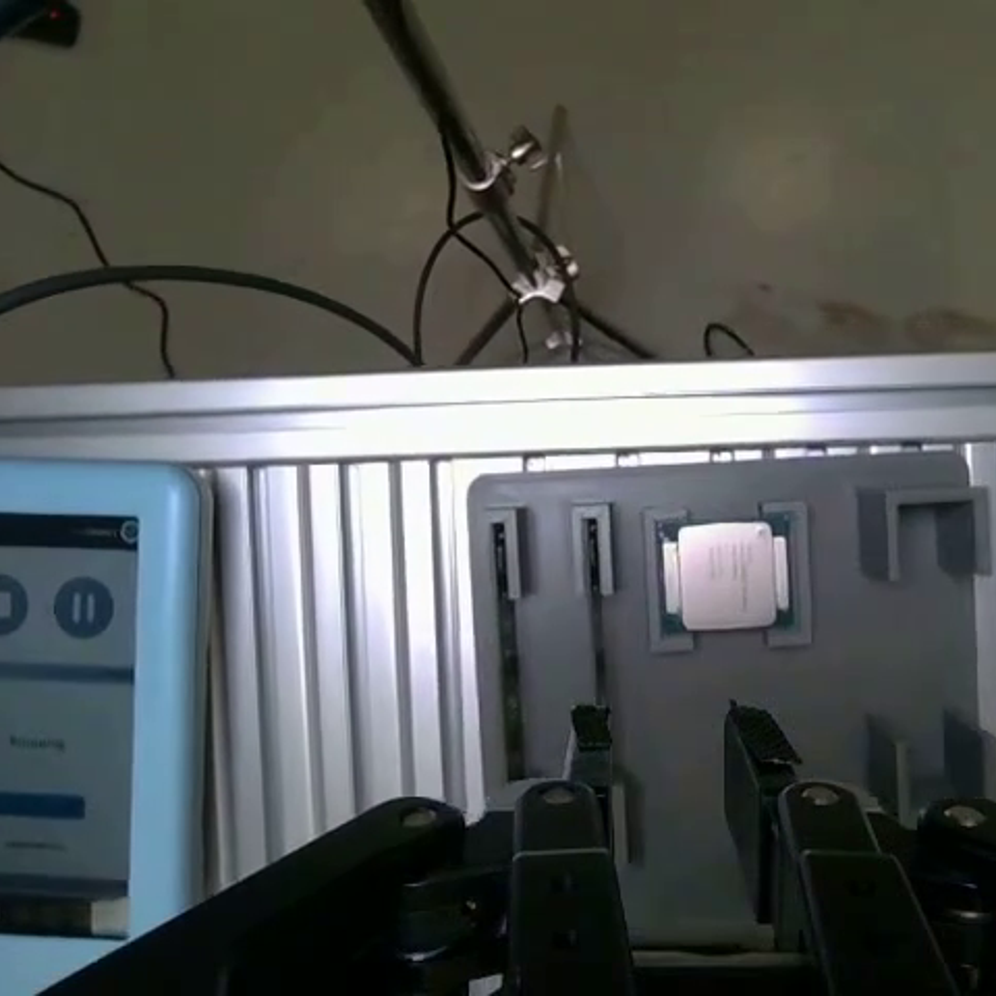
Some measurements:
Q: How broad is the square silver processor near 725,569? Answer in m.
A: roughly 0.050 meters
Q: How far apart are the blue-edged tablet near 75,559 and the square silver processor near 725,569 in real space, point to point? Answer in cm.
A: About 25.3 centimeters.
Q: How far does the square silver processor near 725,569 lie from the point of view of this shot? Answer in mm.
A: The camera is 324 millimeters from the square silver processor near 725,569.
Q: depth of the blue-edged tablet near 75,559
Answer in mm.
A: Estimated at 314 millimeters.
